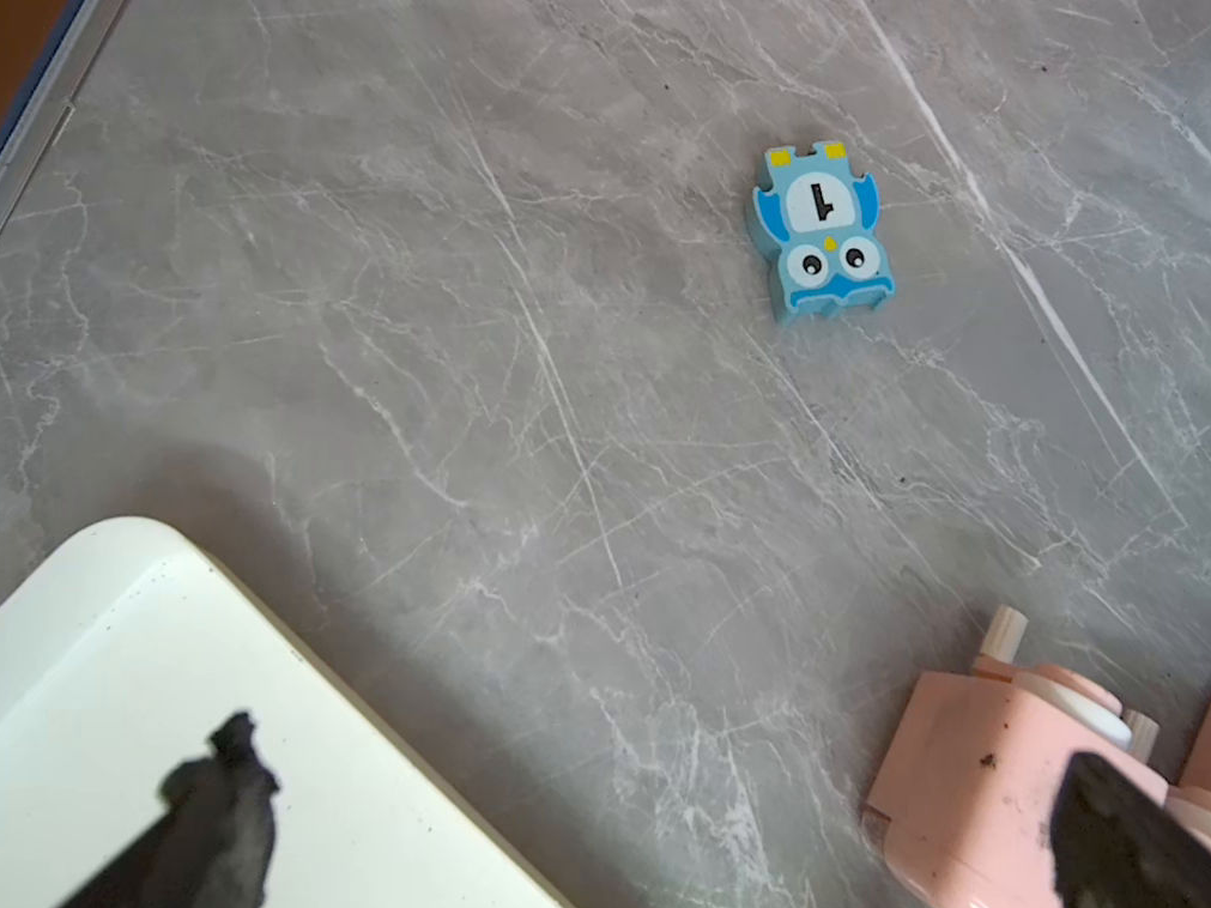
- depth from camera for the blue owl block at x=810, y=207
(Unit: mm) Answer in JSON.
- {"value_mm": 339}
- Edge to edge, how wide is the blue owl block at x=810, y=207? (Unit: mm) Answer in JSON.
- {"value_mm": 53}
